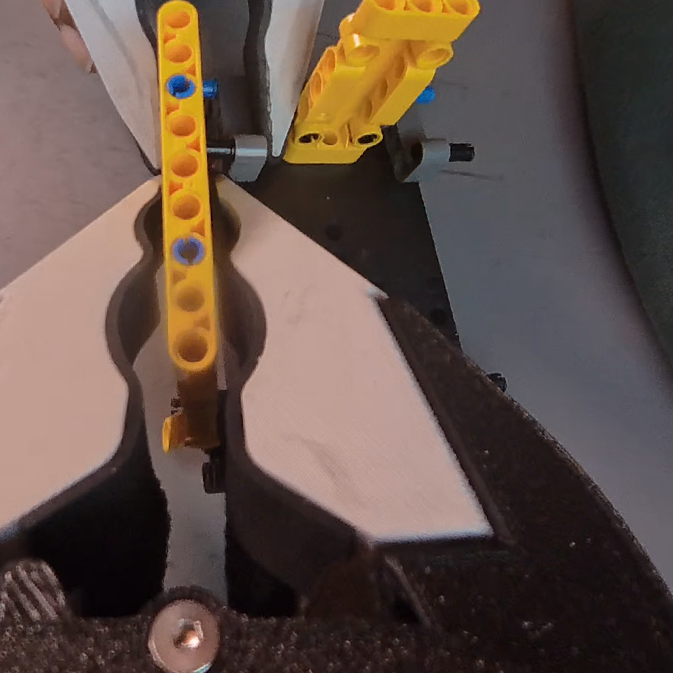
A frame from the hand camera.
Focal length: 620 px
Can you tell how far the baseplate @ (341, 212) is from the camera?
(a) 16.1 centimetres (b) 10.5 centimetres

a

Say the depth of the point at (431, 114).
(a) 8.6 centimetres (b) 5.5 centimetres (c) 13.6 centimetres (d) 21.6 centimetres

d

which one is more distant the point at (276, 165) or the point at (111, 266)
(a) the point at (276, 165) (b) the point at (111, 266)

a

Would you say the point at (490, 72) sits under 30 centimetres away from the camera?
(a) Yes (b) No

a

